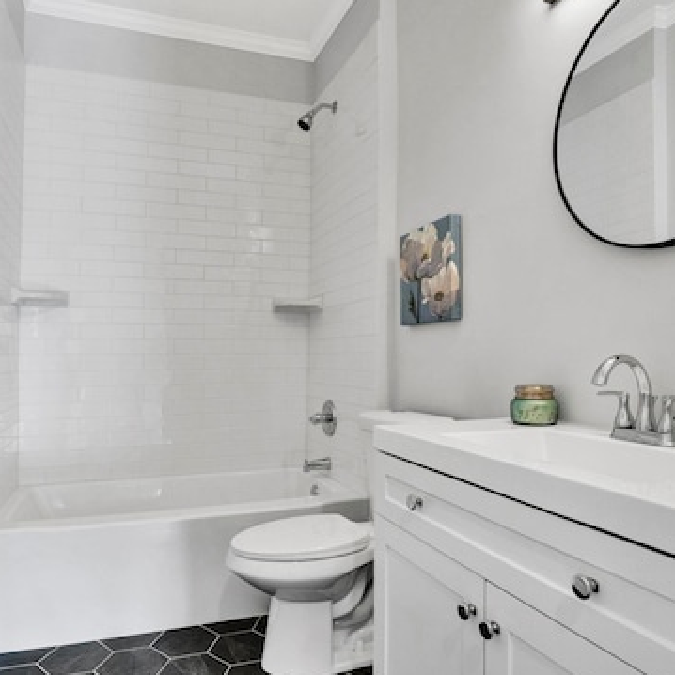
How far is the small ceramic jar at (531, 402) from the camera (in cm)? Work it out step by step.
Edges: (509, 405), (558, 405)
Actual span ≈ 13.2 cm
Span in pixels = 558 - 509 = 49 px
Focal length ≈ 550 px
Depth = focal length · actual span / span in pixels = 550 · 13.2 / 49 = 148.2 cm
